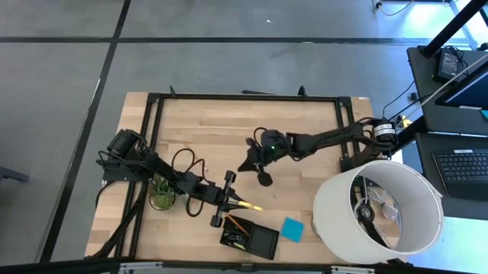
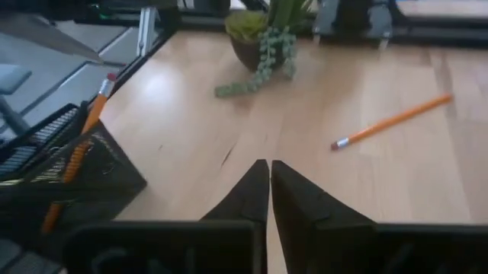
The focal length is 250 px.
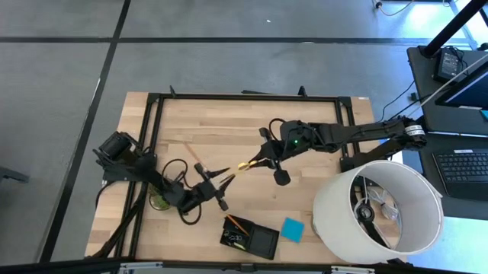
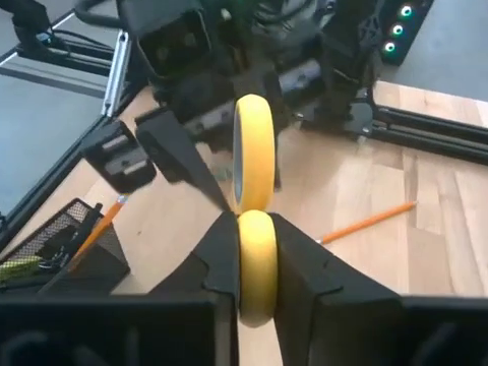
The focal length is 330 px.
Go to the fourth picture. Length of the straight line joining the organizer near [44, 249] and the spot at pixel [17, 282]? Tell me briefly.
That's roughly 4.1 cm.
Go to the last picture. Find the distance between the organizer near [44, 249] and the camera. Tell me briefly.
Its depth is about 34.6 cm.
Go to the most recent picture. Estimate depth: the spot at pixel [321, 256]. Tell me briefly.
I'd estimate 7.8 cm.
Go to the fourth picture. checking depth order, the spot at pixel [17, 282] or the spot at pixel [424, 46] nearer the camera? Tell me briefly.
The spot at pixel [17, 282] is nearer the lens.
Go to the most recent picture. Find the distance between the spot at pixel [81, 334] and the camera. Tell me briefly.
The spot at pixel [81, 334] sits about 3.3 cm away.
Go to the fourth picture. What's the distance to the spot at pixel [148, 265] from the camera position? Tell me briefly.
I'd say 38.1 cm.
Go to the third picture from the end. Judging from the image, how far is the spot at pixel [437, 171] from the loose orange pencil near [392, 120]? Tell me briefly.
Just about 7.4 cm.
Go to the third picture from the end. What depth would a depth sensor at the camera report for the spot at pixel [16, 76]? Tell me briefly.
It's 199.9 cm away.
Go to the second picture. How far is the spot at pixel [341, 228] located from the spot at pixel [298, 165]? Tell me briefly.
They're about 22.1 cm apart.
